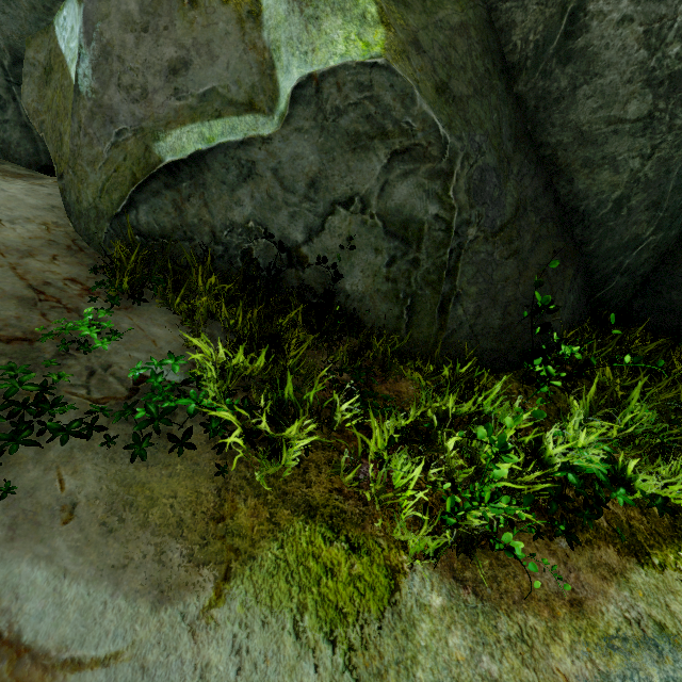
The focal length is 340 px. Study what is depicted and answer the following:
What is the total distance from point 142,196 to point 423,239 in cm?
274

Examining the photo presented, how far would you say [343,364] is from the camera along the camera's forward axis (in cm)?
298

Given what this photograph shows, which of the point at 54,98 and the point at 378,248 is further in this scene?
the point at 54,98

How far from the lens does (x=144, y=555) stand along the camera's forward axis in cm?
175

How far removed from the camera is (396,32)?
2.73 metres

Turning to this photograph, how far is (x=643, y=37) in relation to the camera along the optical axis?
2.97 m

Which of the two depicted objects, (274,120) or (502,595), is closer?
(502,595)

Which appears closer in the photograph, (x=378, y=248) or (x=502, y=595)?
(x=502, y=595)

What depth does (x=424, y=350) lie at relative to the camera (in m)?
3.31

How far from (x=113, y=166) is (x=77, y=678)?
3762mm

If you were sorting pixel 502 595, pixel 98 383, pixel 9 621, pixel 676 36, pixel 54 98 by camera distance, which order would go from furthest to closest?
pixel 54 98
pixel 676 36
pixel 98 383
pixel 502 595
pixel 9 621

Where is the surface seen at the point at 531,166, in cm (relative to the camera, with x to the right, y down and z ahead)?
(202, -185, 362)

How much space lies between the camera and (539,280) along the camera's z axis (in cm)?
301

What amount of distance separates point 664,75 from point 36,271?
5.75 metres

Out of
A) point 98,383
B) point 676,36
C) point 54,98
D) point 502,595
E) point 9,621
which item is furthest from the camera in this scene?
point 54,98

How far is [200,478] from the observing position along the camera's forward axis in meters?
2.06

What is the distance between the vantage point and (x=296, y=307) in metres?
3.48

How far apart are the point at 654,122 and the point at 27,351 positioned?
5650 millimetres

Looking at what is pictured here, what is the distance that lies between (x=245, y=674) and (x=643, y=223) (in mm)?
5241

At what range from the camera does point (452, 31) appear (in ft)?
10.1

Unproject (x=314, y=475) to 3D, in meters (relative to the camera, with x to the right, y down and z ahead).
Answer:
(-0.17, 0.90, 2.27)

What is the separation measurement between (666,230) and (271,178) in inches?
172

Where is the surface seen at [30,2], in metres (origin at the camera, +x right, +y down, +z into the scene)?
(-4.12, -4.48, 4.52)
